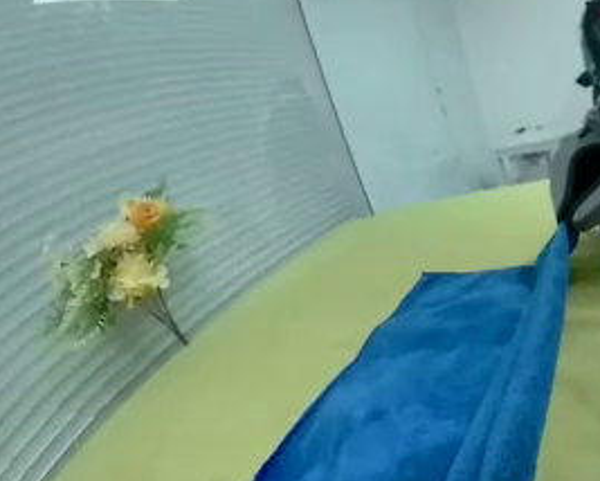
- Work out which of the spot at (506,111) and the spot at (380,126) is closer to the camera. Format: JSON
- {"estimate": "spot at (380,126)"}
- what is distance of the spot at (198,180) to the camera
[centimeters] A rough figure will do. Format: JSON
- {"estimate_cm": 69}
- In the actual world, the spot at (198,180) is how far from the spot at (580,277)? [centimeters] A rough figure will do. Format: JSON
- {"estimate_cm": 64}
